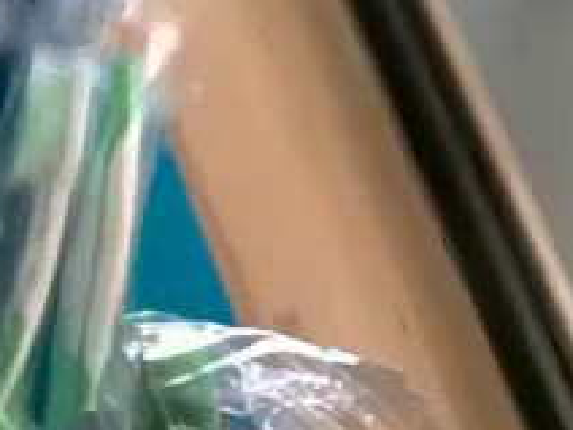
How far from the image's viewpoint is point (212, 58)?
331 millimetres

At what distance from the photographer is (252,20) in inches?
13.53

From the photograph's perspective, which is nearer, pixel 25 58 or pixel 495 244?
pixel 25 58

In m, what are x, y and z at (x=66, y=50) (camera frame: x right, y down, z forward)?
(-0.054, -0.041, 0.214)

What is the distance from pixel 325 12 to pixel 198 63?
0.197ft

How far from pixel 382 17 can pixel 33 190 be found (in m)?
0.189

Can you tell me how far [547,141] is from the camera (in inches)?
60.89

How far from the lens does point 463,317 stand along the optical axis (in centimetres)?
34.3

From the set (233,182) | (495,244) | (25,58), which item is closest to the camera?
(25,58)

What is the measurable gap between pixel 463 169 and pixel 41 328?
7.48 inches

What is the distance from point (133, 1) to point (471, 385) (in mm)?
190

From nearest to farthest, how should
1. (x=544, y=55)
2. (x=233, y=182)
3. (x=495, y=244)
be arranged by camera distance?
(x=233, y=182) → (x=495, y=244) → (x=544, y=55)

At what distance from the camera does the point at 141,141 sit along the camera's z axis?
21.5 centimetres

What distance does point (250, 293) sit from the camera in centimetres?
30.8

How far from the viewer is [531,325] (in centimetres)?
34.2

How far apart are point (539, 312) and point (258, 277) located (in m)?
0.107

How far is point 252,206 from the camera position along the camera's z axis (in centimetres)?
31.9

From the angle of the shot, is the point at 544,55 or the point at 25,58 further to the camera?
the point at 544,55

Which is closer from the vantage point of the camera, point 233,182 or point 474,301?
point 233,182

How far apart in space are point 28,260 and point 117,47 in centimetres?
5.7

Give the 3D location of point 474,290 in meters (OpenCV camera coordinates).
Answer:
(0.067, 0.029, 0.348)

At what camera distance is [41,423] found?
0.677 ft

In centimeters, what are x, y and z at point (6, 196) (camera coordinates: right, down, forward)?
(-6.9, -0.5, 21.0)
